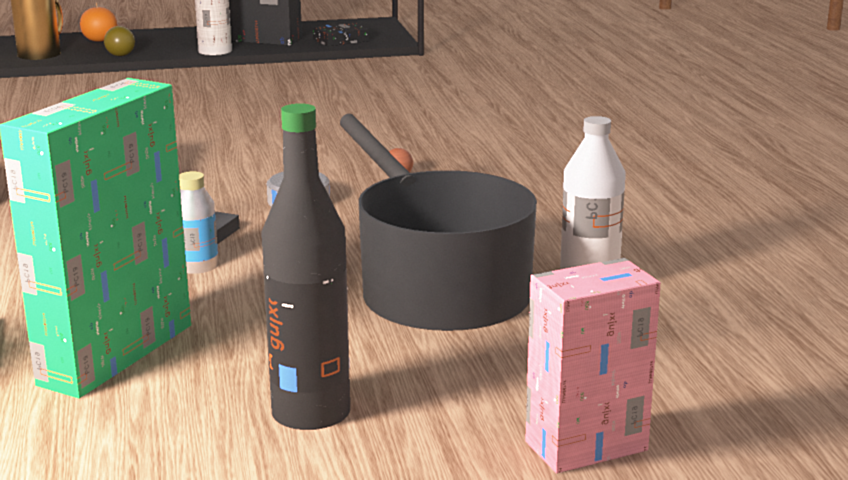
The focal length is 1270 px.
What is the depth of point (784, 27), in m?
2.70
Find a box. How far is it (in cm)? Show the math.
Location: (98, 231)
Edges: (84, 94), (121, 370)
Apparent size = sqrt((121 - 84)^2 + (370 - 94)^2) = 278 px
Real size: about 28.1 cm
Depth = focal length * real size / apparent size = 1270 * 28.1 / 278 = 128.4 cm
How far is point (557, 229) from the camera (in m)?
1.65
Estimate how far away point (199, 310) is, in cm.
142.7
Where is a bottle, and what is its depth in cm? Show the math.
Location: (592, 199)
Edges: (563, 192), (623, 195)
Apparent size = sqrt((623 - 563)^2 + (195 - 192)^2) = 60 px
Real size: about 6.7 cm
Depth = focal length * real size / apparent size = 1270 * 6.7 / 60 = 141.8 cm
